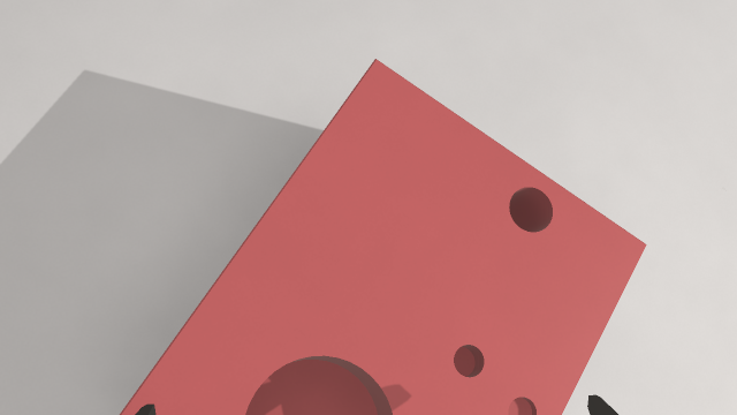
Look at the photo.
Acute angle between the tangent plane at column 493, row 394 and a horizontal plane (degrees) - 0 deg
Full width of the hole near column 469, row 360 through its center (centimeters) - 0.9 cm
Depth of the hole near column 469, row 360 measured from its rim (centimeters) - 0.8 cm
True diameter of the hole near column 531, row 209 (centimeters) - 1.4 cm
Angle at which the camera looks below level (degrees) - 71 deg
